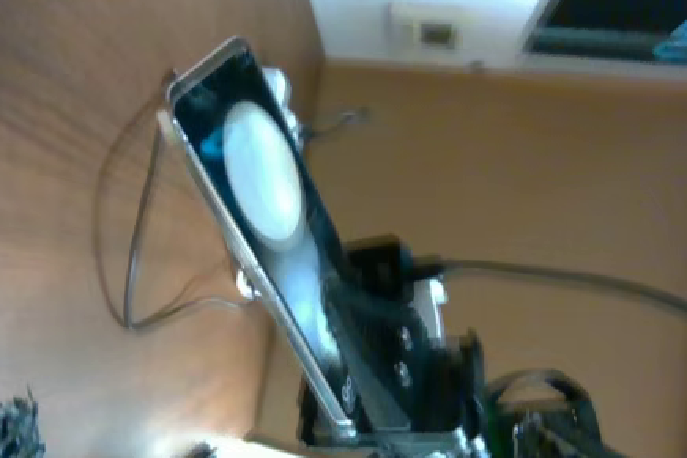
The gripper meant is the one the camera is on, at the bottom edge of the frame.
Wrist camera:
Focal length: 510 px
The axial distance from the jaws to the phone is 0.124 metres.
